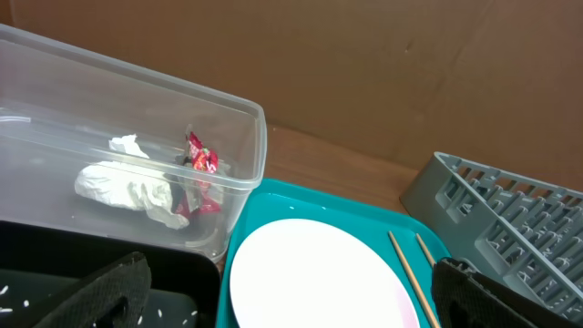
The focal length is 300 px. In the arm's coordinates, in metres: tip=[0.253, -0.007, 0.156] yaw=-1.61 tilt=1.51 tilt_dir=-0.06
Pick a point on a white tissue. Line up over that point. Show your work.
White tissue: pixel (126, 186)
Where the gripper would land: below the picture
Offset right in the picture ≈ -0.119 m
Offset up in the picture ≈ 0.166 m
Picture right, in the arm's axes = (cos(yaw), sin(yaw)) = (cos(-1.61), sin(-1.61)) = (-0.039, -0.999)
Picture up, in the arm's axes = (-sin(yaw), cos(yaw)) = (0.999, -0.039)
Move = offset right × picture right + offset up × picture up = -0.119 × (-0.039, -0.999) + 0.166 × (0.999, -0.039) = (0.170, 0.112) m
Target = tip + move = (0.253, -0.007) + (0.170, 0.112) = (0.423, 0.105) m
Length of the move = √(0.170² + 0.112²) = 0.204 m
Lined up before moving (within 0.02 m)? 0.204 ≥ 0.02, so no
